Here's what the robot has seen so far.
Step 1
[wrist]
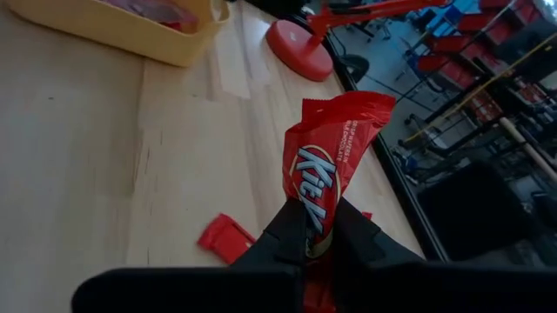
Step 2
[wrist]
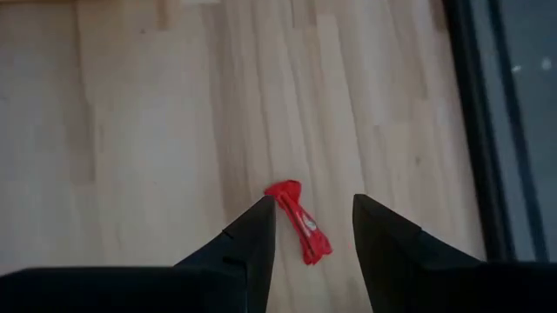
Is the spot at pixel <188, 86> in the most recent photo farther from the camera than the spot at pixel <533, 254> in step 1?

Nope

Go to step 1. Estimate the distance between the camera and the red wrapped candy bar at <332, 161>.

Roughly 0.09 m

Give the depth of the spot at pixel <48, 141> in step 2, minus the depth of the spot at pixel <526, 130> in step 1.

-2.18 m

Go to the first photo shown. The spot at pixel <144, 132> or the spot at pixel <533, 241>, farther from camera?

The spot at pixel <533, 241>

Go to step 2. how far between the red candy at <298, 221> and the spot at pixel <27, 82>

Roughly 0.28 m

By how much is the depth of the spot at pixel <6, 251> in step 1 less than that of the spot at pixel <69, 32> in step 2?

0.10 m

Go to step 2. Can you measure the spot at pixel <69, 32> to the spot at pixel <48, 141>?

Roughly 0.10 m

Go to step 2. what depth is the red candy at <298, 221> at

Roughly 0.26 m

